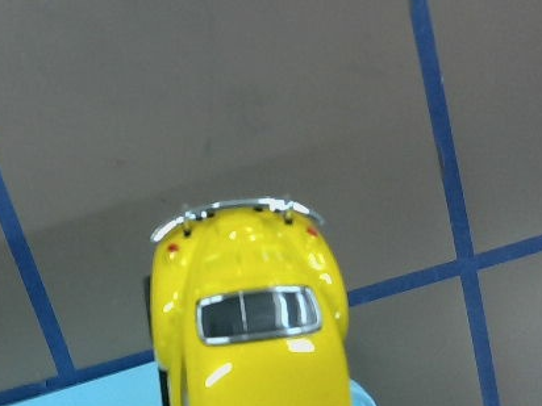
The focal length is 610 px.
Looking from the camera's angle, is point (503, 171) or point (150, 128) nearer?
point (150, 128)

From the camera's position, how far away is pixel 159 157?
325mm

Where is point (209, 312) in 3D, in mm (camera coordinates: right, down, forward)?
(-13, 24, 133)

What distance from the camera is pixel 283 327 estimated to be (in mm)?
132

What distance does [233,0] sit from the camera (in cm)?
31.4

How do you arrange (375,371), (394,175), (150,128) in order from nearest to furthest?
(150,128)
(394,175)
(375,371)

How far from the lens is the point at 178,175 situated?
1.078 ft

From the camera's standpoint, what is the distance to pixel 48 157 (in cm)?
31.7

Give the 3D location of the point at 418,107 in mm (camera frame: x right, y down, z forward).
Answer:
(78, -51, 338)

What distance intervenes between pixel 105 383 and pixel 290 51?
0.208 m

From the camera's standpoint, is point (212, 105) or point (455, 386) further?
point (455, 386)

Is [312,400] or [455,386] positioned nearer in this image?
[312,400]

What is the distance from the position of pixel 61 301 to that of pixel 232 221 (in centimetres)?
21.8

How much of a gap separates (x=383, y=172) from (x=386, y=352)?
0.354ft

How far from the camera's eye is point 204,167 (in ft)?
1.080

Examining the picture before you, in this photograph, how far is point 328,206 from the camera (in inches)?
13.49

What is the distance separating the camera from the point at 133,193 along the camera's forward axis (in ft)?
1.074

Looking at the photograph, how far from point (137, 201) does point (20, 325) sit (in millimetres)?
99

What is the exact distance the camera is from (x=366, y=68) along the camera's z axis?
0.330 meters

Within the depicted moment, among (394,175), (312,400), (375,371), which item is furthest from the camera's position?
(375,371)

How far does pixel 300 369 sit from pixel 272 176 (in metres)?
0.211

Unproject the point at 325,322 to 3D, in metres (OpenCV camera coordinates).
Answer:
(0.012, 0.026, 0.136)

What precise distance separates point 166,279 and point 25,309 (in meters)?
0.223
